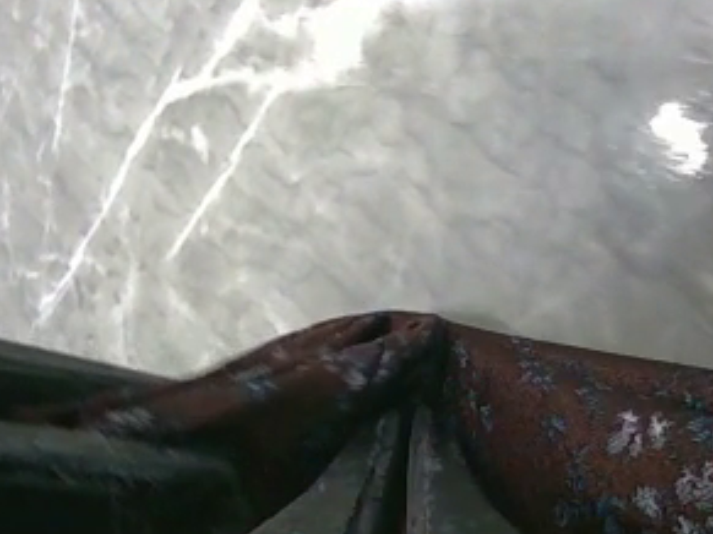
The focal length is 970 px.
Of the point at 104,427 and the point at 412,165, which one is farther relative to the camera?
the point at 412,165

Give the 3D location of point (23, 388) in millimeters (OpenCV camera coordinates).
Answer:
(-41, 15, 123)

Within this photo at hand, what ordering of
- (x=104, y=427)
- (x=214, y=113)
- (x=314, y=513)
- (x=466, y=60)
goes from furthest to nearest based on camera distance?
(x=214, y=113) > (x=466, y=60) > (x=104, y=427) > (x=314, y=513)

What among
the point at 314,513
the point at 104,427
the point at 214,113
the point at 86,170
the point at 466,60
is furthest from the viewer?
the point at 86,170

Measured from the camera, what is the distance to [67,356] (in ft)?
0.448

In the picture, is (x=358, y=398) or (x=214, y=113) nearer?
(x=358, y=398)

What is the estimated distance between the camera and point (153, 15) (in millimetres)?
228

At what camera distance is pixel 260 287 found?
0.648 ft

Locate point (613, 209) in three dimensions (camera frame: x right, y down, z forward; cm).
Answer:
(3.4, -0.8, 12.7)

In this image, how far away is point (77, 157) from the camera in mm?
267

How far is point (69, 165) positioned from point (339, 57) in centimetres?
12.5

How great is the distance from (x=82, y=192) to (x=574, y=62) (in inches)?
6.73

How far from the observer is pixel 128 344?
24.9 centimetres

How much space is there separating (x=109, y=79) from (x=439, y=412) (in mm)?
147

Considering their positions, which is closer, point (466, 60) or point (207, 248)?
point (466, 60)

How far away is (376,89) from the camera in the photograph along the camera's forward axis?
0.165 meters

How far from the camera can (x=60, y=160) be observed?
0.277 m

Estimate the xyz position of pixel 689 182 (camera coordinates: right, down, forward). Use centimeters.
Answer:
(4.2, -1.1, 11.8)

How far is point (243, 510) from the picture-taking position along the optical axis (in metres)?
0.129

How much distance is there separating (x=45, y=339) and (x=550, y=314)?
0.199m

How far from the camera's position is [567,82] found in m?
0.132

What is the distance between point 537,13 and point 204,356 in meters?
0.116
